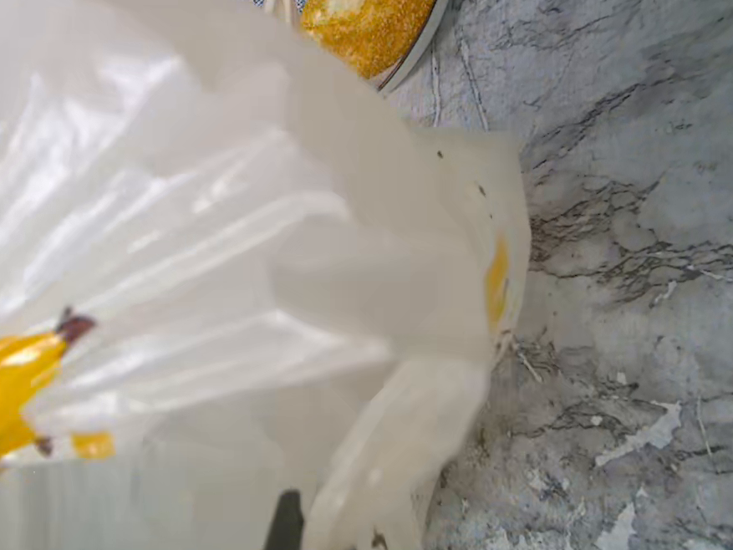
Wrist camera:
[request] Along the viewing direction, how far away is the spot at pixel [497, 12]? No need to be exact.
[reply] 42 centimeters.
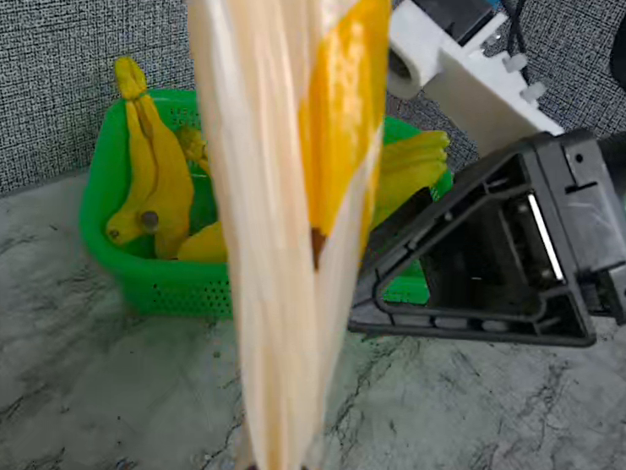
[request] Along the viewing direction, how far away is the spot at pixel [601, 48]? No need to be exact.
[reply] 69 centimeters.
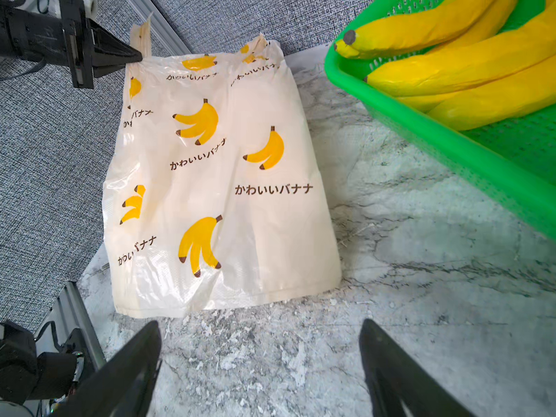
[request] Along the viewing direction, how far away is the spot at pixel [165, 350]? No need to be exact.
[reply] 34 centimeters.
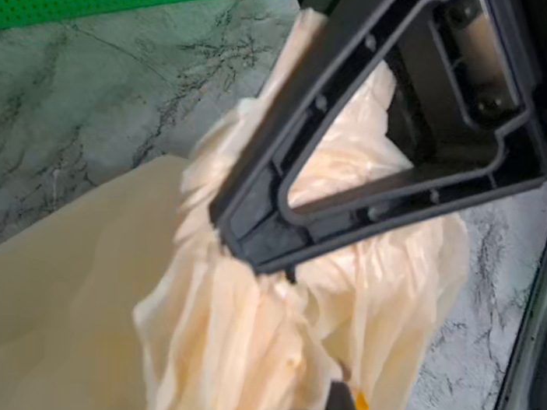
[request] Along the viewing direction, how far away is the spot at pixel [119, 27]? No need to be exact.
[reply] 43 centimeters.
